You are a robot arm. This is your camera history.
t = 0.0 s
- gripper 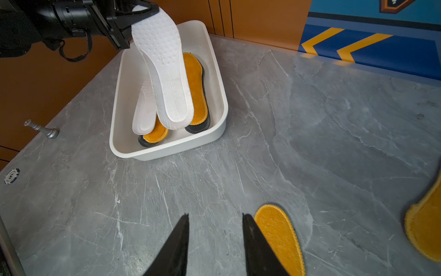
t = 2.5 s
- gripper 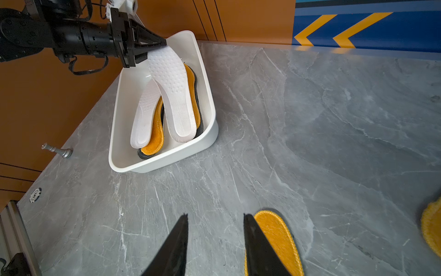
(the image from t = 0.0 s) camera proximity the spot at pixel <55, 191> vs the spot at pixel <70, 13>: The spot at pixel <70, 13>
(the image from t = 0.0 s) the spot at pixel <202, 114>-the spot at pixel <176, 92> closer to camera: The spot at pixel <176, 92>
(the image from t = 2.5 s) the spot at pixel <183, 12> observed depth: 49.8 centimetres
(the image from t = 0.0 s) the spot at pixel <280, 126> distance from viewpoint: 33.3 centimetres
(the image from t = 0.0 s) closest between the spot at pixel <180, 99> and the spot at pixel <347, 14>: The spot at pixel <180, 99>
